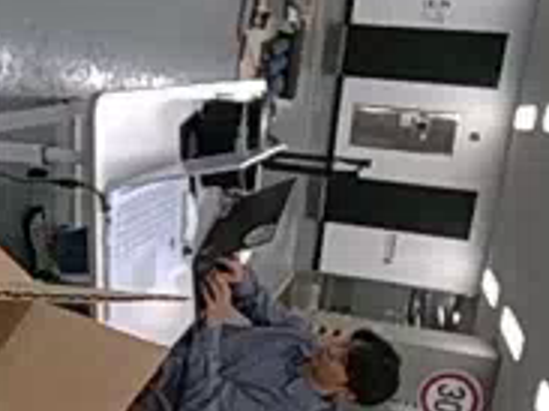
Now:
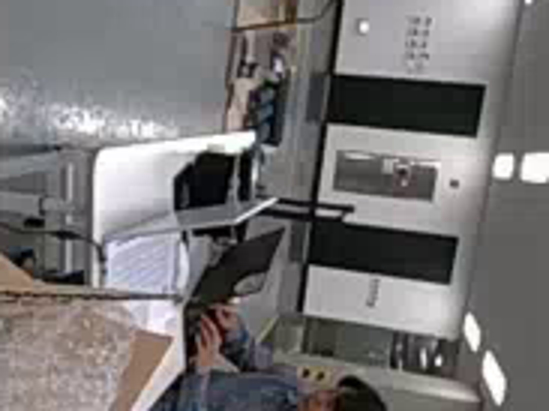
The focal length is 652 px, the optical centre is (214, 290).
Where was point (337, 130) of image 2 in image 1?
[353, 83]
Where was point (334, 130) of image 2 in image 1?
[350, 83]
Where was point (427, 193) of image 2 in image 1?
[446, 147]
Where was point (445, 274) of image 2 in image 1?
[464, 229]
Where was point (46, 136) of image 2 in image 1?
[53, 89]
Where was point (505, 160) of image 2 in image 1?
[527, 112]
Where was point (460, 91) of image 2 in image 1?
[481, 40]
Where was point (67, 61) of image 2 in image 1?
[73, 11]
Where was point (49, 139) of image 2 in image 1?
[56, 92]
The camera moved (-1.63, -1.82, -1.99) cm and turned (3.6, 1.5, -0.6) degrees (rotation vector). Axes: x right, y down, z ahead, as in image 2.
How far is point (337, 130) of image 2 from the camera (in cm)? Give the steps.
Same point in image 1: (353, 83)
Lens distortion: small
With the camera's turn undone = (353, 83) rotated by (-3.6, -1.5, 0.6) degrees = (335, 130)
Parallax in x = 335 - 337 = -2 px, too small to triangulate
Depth: about 953.0 cm
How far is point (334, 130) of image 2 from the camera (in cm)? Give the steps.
Same point in image 1: (350, 83)
Lens distortion: small
With the camera's turn undone = (350, 83) rotated by (-3.6, -1.5, 0.6) degrees = (332, 129)
Parallax in x = 332 - 334 = -2 px, too small to triangulate
Depth: about 954.0 cm
